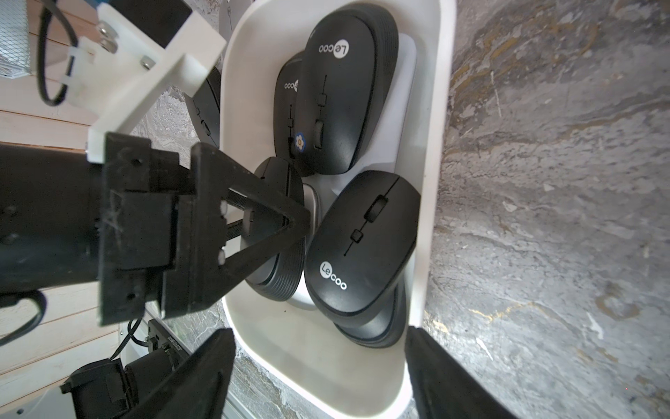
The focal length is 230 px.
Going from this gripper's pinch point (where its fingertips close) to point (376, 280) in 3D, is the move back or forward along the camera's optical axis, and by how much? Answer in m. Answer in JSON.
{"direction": "forward", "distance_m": 0.037}

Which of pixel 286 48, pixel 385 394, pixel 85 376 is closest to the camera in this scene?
pixel 385 394

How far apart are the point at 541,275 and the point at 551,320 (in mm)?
24

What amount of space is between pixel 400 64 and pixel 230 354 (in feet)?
0.560

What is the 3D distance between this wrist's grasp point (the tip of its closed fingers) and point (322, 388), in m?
0.084

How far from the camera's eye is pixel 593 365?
0.409 ft

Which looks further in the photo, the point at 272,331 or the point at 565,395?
the point at 272,331

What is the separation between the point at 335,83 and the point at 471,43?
9.0 cm

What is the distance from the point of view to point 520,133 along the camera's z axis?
0.135 meters

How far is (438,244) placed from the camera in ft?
0.538

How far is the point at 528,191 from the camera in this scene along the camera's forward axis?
13.5 cm

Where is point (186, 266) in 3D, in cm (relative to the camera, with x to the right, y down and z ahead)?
(-5.3, 2.2, 9.1)

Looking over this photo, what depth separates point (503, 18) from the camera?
5.36 inches

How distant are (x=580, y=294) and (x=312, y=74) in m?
0.189

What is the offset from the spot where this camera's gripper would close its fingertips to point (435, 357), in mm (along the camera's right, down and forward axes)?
(36, -6, -20)

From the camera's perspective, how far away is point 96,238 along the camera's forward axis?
3.58 inches

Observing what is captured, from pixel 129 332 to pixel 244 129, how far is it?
418 mm

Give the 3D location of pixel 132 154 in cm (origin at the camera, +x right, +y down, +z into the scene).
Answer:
(-6.7, -1.7, 8.3)

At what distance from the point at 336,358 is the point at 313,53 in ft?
0.639

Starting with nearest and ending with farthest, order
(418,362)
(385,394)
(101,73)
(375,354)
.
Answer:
(418,362) → (101,73) → (385,394) → (375,354)

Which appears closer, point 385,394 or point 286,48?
point 385,394

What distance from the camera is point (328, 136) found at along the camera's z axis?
14.7 centimetres

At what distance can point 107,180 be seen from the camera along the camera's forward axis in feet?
0.259

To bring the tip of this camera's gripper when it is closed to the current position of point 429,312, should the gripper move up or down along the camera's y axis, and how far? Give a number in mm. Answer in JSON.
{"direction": "down", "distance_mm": 21}

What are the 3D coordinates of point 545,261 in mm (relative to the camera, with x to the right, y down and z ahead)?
(127, 29, 132)

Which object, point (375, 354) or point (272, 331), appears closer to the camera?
point (375, 354)

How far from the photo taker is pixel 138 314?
3.28 inches
